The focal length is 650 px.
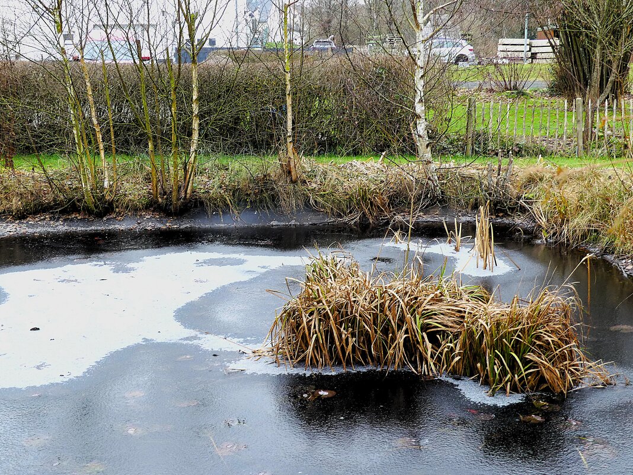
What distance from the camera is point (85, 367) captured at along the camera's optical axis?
596 centimetres

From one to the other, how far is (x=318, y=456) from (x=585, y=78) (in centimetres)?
1724

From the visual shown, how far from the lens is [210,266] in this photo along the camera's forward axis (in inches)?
367

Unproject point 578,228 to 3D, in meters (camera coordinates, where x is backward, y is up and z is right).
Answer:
(-9.89, 0.13, 3.98)

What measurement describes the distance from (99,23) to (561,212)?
27.2 feet

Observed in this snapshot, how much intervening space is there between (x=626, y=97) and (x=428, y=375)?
1852 cm

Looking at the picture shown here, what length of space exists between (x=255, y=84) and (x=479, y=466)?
41.2 ft

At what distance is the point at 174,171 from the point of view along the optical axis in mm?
12079

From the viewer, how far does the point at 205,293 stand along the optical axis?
8.08 m

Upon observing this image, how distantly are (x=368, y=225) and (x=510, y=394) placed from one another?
23.0 ft

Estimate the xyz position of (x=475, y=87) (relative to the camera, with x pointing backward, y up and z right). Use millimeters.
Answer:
(-24151, 5541, 5880)

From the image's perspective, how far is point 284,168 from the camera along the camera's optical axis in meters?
13.0

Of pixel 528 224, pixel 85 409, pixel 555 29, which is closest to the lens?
pixel 85 409

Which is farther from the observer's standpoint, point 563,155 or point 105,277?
point 563,155

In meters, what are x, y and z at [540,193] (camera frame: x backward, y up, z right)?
(-11.11, 0.76, 3.82)

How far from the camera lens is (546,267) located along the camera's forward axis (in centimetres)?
898

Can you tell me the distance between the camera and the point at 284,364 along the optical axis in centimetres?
594

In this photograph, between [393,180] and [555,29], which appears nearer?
[393,180]

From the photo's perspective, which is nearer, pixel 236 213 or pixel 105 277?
pixel 105 277

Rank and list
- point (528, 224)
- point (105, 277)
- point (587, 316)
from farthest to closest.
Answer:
point (528, 224) → point (105, 277) → point (587, 316)

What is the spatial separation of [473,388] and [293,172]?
8082 mm

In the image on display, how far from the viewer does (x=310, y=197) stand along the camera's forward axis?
12.8 meters

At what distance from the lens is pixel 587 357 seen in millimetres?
5853
